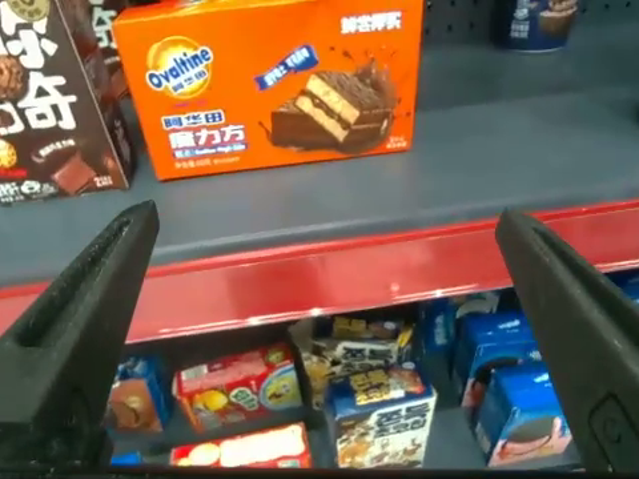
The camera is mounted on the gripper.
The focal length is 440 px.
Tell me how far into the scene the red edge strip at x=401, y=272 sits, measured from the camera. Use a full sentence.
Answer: The red edge strip at x=401, y=272 sits 0.243m from the camera.
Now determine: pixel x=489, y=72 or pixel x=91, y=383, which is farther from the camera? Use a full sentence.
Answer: From the camera's viewpoint, the farther of pixel x=489, y=72 and pixel x=91, y=383 is pixel x=489, y=72.
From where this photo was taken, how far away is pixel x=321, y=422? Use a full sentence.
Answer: From the viewpoint of this photo, pixel x=321, y=422 is 0.585m away.
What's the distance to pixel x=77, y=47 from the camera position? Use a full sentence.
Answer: In this image, the depth of pixel x=77, y=47 is roughly 0.228m.
